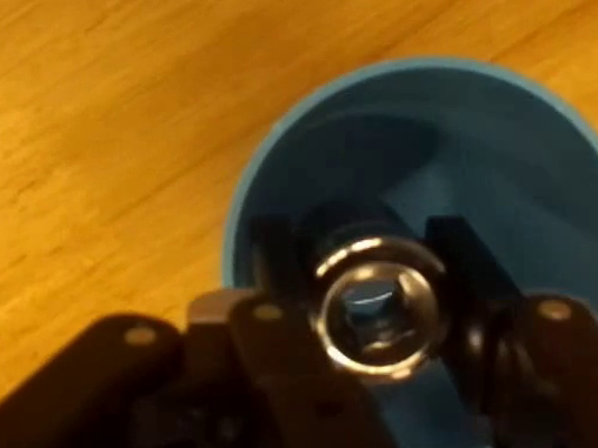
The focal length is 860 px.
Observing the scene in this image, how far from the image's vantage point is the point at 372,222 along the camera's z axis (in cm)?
16.3

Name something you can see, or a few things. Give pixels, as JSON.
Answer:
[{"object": "cup", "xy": [531, 167]}]

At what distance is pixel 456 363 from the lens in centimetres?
16.0

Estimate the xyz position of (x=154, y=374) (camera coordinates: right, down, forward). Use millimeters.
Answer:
(-19, 19, 111)

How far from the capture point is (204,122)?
23.9 cm

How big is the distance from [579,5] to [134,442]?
0.191 m

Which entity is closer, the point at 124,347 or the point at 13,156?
the point at 124,347

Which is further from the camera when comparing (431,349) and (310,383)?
(431,349)

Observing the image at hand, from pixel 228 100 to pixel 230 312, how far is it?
12.1cm

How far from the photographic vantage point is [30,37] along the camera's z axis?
23.1 centimetres

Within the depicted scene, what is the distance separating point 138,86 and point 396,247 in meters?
0.108

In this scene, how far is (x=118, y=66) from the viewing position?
0.235 metres

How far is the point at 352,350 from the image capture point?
0.524 feet

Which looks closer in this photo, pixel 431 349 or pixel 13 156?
pixel 431 349

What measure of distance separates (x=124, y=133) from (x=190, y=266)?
42 mm

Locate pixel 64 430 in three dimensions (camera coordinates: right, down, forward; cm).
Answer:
(-2.7, 2.4, 9.8)

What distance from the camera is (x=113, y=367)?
110 mm

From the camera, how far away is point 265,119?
0.794 ft
